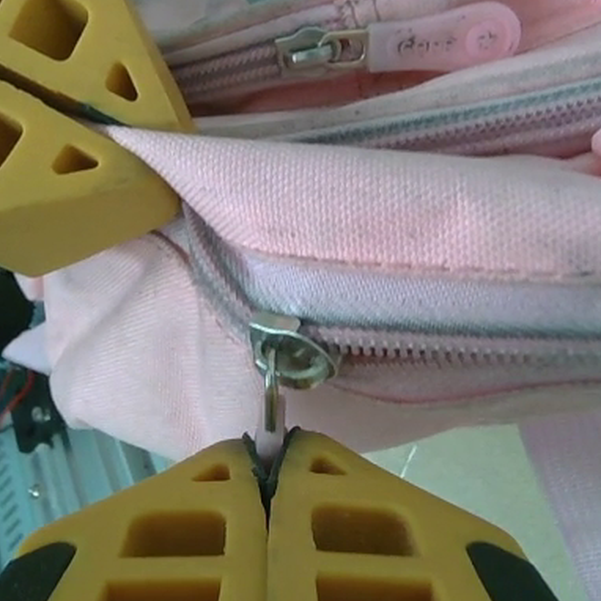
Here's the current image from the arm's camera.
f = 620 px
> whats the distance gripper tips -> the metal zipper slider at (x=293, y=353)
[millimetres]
about 19 millimetres
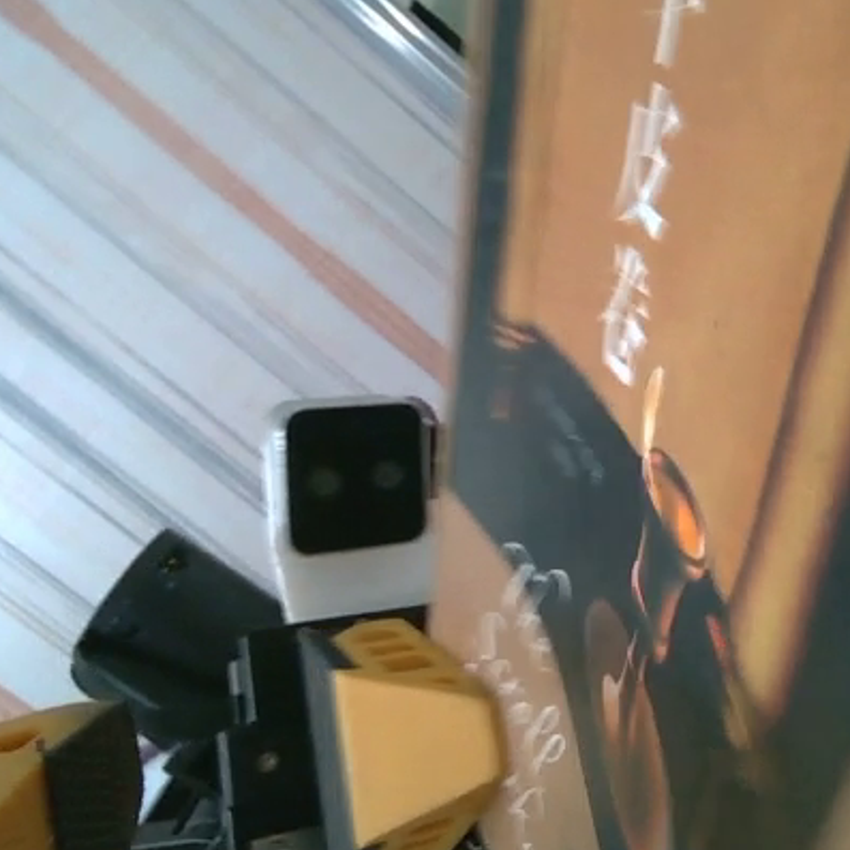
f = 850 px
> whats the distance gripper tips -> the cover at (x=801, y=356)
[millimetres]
about 55 millimetres
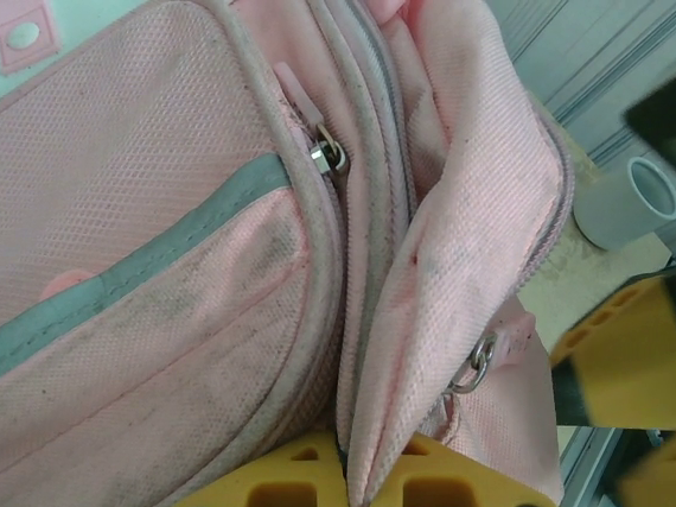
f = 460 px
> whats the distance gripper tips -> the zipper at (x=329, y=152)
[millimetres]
about 60 millimetres
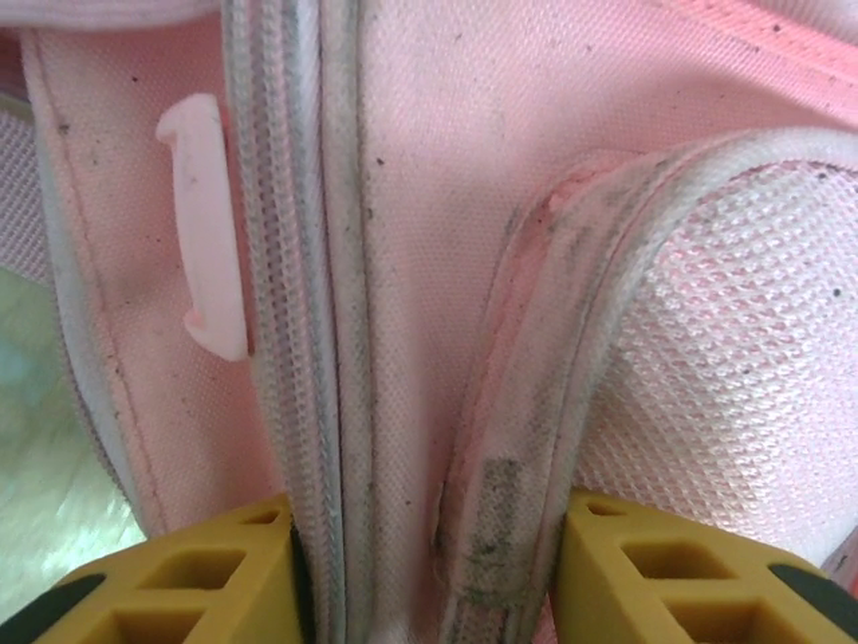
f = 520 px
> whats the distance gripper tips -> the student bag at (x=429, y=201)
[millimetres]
about 54 millimetres
